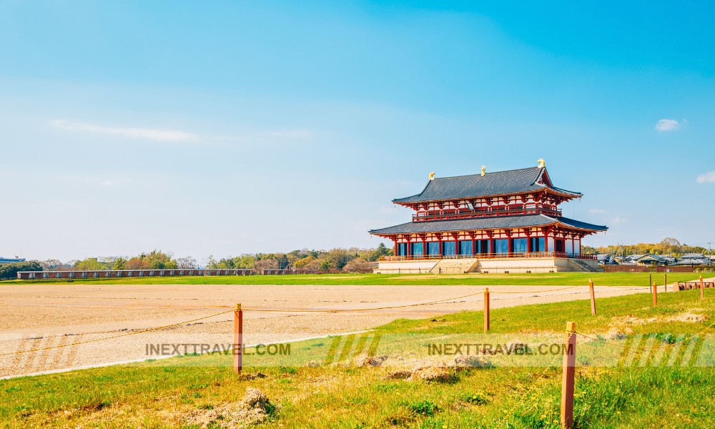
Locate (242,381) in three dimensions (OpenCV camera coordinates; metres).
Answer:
(-1.67, 2.44, 7.84)

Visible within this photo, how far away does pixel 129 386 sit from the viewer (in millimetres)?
7684

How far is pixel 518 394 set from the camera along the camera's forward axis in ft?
21.6

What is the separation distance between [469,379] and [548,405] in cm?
166

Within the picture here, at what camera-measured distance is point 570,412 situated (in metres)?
5.46

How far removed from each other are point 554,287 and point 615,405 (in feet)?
105

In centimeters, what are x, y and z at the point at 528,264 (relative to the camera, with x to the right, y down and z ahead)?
(2139, 632, 6744)

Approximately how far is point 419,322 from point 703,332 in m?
6.84

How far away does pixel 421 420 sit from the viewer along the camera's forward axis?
571cm

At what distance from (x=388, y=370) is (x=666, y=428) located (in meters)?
3.65

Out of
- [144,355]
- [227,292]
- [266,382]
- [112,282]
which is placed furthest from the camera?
[112,282]

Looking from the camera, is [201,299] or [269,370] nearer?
[269,370]

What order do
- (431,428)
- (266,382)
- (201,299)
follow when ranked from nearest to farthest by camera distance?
(431,428)
(266,382)
(201,299)

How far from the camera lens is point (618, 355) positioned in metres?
8.41

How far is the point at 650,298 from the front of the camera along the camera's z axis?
1950 centimetres

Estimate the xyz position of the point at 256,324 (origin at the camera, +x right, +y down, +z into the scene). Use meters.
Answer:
(-3.06, 3.35, 16.28)

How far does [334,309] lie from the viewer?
21188 mm

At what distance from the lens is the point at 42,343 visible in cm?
1280

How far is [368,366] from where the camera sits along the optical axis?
8.43 m

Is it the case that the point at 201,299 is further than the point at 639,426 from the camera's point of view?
Yes

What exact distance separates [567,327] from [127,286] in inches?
1925

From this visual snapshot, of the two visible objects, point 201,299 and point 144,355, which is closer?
point 144,355

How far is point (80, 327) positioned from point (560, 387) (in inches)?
574
